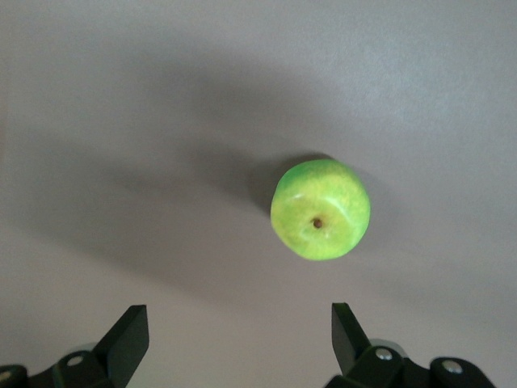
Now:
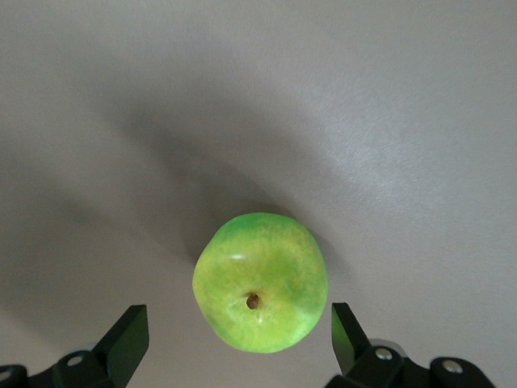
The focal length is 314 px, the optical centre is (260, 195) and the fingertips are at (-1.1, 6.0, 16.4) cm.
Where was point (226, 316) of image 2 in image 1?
[302, 239]
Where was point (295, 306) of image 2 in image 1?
[347, 218]
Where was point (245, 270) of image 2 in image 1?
[307, 202]
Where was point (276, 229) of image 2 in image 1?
[320, 169]
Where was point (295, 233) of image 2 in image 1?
[334, 168]
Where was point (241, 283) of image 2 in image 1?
[306, 212]
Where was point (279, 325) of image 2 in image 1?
[340, 234]
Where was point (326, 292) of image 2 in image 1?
[368, 204]
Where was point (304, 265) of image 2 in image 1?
[346, 188]
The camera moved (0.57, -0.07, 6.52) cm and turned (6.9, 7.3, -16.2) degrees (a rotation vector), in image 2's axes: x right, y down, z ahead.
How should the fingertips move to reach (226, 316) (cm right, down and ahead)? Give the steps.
Same point in image 1: (302, 239)
Lens distortion: small
Without the rotation = (302, 239) rotated by (-6.9, -7.3, 16.2) degrees = (243, 282)
Disparity in y = 282 - 316 = -34 px
Pixels from centre = 282 - 195 = 87 px
Depth = (focal length · move down - pixels from centre · move ahead) / disparity = (314 · (-0.07) - 87 · 6.52) / (-34) = (-21.98 - 567.24) / (-34) = -589.22 / (-34) = 17.3 cm
Right of the camera = (x - centre x) · depth / focal length = (226 - 260) · 17.3 / 314 = -1.9 cm
Down from the camera = (y - centre y) · depth / focal length = (316 - 195) · 17.3 / 314 = 6.7 cm
Offset = (right, down, depth) - fingertips = (-1.9, 6.7, 17.3) - (-1.1, 6.0, 16.4) = (-0.8, 0.7, 0.9) cm
Between the fingers? maybe
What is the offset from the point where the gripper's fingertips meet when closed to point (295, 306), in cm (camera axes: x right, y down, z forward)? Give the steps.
Same point in image 1: (347, 218)
Lens distortion: small
Without the rotation = (347, 218) rotated by (-6.9, -7.3, 16.2) degrees = (292, 273)
Disparity in y = 273 - 306 = -33 px
Pixels from centre = 273 - 195 = 78 px
Depth = (focal length · move down - pixels from centre · move ahead) / disparity = (314 · (-0.07) - 78 · 6.52) / (-33) = (-21.98 - 508.56) / (-33) = -530.54 / (-33) = 16.1 cm
Right of the camera = (x - centre x) · depth / focal length = (295 - 260) · 16.1 / 314 = 1.8 cm
Down from the camera = (y - centre y) · depth / focal length = (306 - 195) · 16.1 / 314 = 5.7 cm
Offset = (right, down, depth) - fingertips = (1.8, 5.7, 16.1) - (-1.1, 6.0, 16.4) = (2.9, -0.3, -0.3) cm
Between the fingers? maybe
